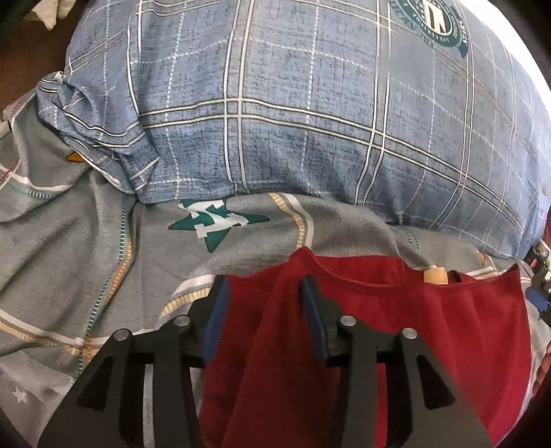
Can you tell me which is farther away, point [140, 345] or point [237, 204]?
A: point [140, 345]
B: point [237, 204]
B
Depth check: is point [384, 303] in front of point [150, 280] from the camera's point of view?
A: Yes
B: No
A
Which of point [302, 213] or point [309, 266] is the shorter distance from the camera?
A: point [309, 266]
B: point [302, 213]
A
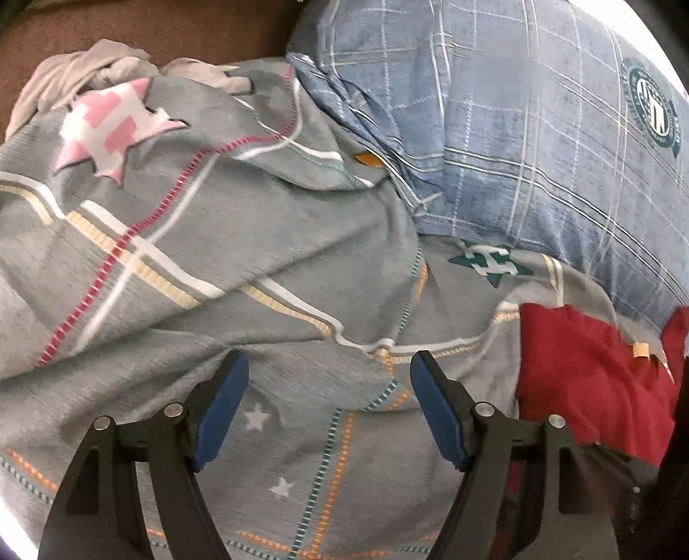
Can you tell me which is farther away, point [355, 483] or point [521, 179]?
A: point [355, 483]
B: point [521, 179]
B
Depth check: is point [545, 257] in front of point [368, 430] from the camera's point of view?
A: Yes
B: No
B
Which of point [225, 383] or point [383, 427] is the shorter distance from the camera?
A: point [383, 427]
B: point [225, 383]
B
